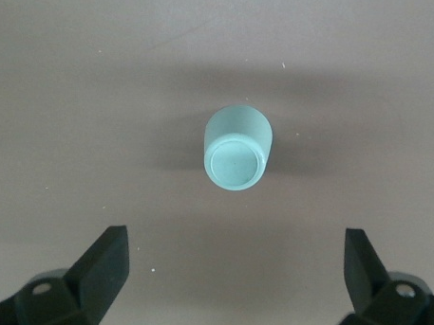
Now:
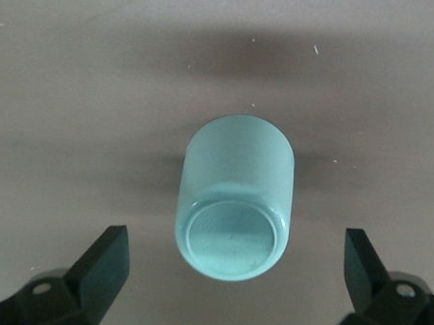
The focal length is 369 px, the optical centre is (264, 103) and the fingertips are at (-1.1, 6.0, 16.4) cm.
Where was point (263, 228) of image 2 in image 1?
[251, 157]
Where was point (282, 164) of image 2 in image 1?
[264, 132]
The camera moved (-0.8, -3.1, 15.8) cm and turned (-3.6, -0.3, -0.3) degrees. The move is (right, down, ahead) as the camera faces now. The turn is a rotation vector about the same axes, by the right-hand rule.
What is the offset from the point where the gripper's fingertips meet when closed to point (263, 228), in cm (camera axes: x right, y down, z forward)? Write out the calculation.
Same point in image 1: (251, 157)
Lens distortion: small
Corrected for the turn = (251, 157) rotated by (3.6, 0.3, 0.3) degrees = (253, 133)
Shift in y = 133 - 228 = -95 px
Pixels from centre = 133 - 103 = 30 px
Depth = (focal length * move down - pixels from centre * move ahead) / shift = (369 * (-3.1) - 30 * 15.8) / (-95) = (-1143.9 - 474) / (-95) = -1617.9 / (-95) = 17.0 cm
Right of the camera = (x - centre x) * depth / focal length = (263 - 264) * 17.0 / 369 = 0.0 cm
Down from the camera = (y - centre y) * depth / focal length = (228 - 103) * 17.0 / 369 = 5.8 cm
From the fingertips = (right, down, depth) - fingertips = (0.0, 5.8, 17.0) - (-1.1, 6.0, 16.4) = (1.1, -0.2, 0.6) cm
Between the fingers? maybe
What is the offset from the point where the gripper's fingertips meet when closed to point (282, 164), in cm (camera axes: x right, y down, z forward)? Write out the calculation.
Same point in image 1: (264, 132)
Lens distortion: small
Corrected for the turn = (264, 132) rotated by (3.6, 0.3, 0.3) degrees = (266, 109)
Shift in y = 109 - 164 = -55 px
Pixels from centre = 109 - 103 = 6 px
Depth = (focal length * move down - pixels from centre * move ahead) / shift = (369 * (-3.1) - 6 * 15.8) / (-55) = (-1143.9 - 94.8) / (-55) = -1238.7 / (-55) = 22.5 cm
Right of the camera = (x - centre x) * depth / focal length = (282 - 264) * 22.5 / 369 = 1.1 cm
Down from the camera = (y - centre y) * depth / focal length = (164 - 103) * 22.5 / 369 = 3.7 cm
From the fingertips = (right, down, depth) - fingertips = (1.1, 3.7, 22.5) - (-1.1, 6.0, 16.4) = (2.2, -2.3, 6.1) cm
Between the fingers? no
